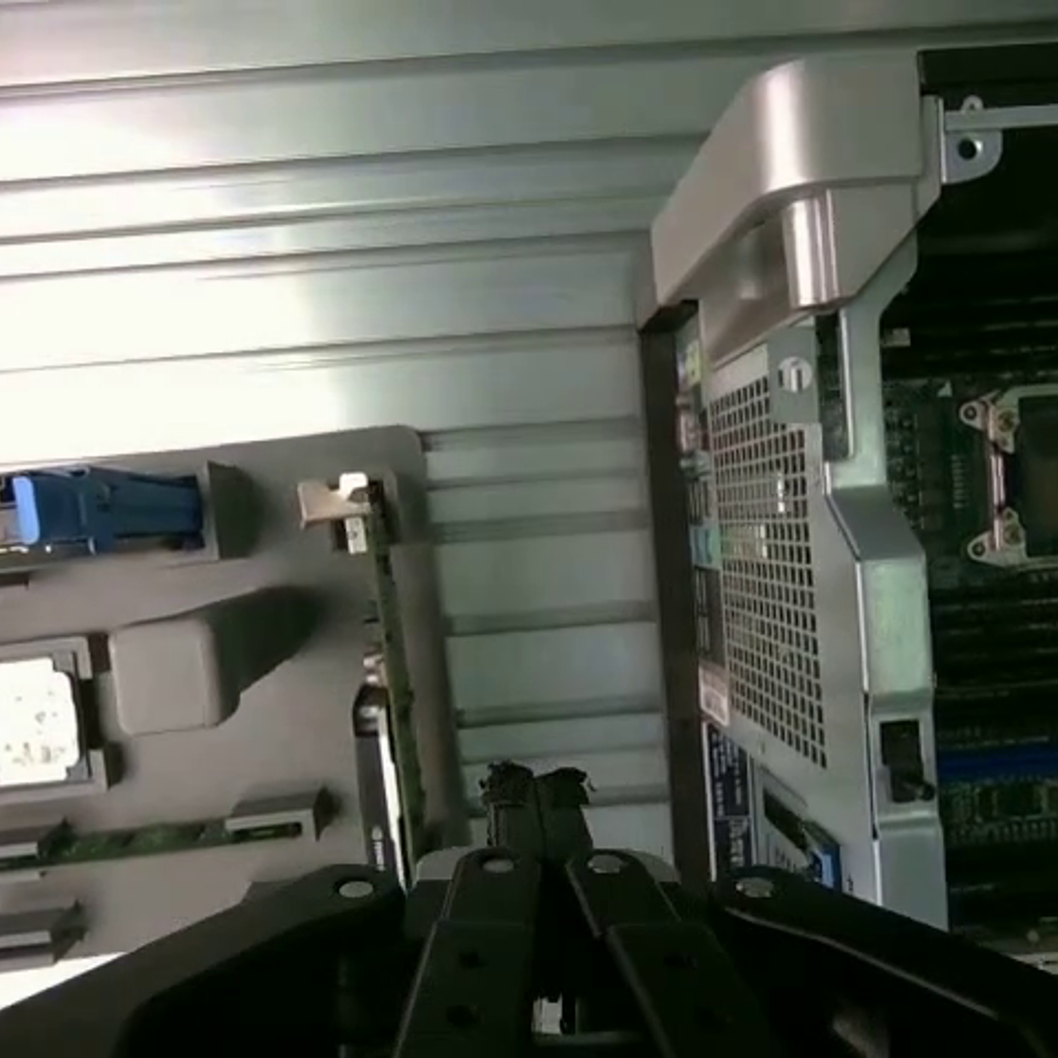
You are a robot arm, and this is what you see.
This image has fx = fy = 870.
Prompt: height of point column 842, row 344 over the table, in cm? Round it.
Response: It's 15 cm up.

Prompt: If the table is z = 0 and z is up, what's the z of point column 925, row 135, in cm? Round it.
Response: It's 16 cm up.

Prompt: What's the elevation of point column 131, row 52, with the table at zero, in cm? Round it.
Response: It's 0 cm up.

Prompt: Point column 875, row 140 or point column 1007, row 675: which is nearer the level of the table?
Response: It's point column 1007, row 675.

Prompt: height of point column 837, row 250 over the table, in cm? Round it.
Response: Its height is 16 cm.

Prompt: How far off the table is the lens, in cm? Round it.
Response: The camera is at 37 cm.

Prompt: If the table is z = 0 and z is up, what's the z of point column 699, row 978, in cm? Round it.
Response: It's 29 cm up.

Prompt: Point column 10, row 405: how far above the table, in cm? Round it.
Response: Its height is 0 cm.

